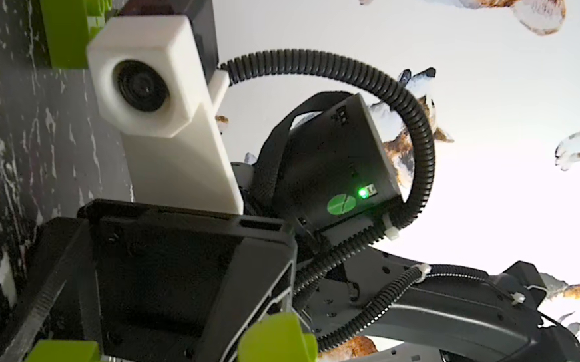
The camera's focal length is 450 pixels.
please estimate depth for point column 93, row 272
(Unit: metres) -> About 0.182 metres.
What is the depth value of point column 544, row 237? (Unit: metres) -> Depth: 0.868 metres.
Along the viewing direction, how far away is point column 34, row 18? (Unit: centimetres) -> About 17.7 centimetres.
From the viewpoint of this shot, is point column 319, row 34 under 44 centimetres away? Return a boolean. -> False
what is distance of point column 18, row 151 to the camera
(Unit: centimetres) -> It's 15.5 centimetres away.
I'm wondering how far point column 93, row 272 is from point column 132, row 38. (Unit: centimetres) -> Roughly 9.8 centimetres.
